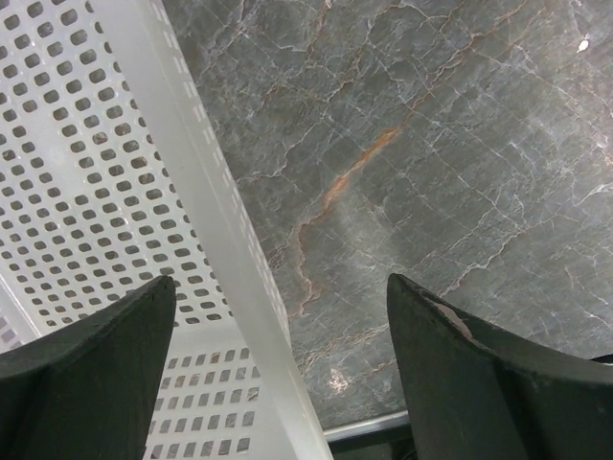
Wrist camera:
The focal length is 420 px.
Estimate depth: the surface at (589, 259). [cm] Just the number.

21.2

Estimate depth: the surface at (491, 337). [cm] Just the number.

9.0

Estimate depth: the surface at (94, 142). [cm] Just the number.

22.4

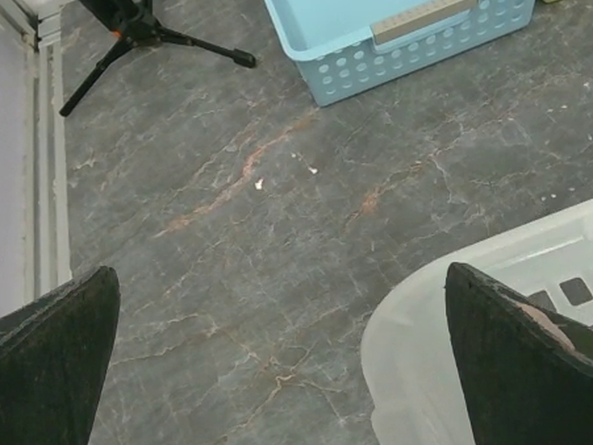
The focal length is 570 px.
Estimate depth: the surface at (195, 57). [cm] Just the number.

55.9

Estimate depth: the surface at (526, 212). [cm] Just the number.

41.6

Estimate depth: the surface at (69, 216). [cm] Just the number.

52.2

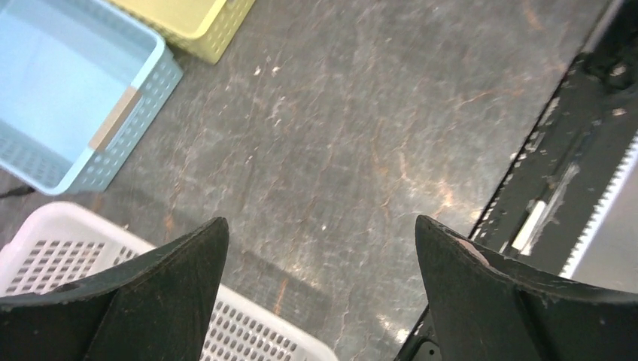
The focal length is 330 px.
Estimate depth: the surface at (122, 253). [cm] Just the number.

41.0

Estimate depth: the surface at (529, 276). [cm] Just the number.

7.9

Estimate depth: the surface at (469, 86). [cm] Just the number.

43.3

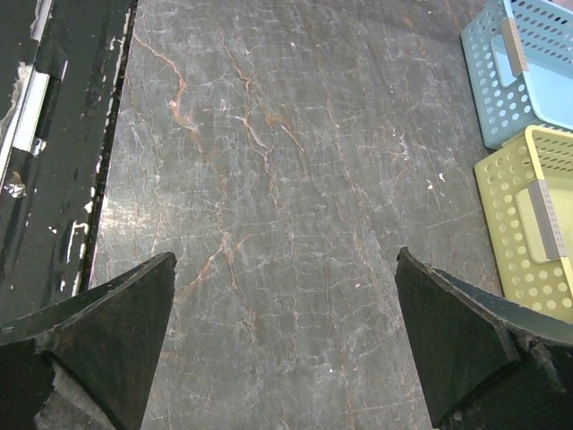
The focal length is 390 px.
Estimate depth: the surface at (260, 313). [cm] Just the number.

31.5

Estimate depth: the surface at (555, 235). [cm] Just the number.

36.4

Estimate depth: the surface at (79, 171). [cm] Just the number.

29.5

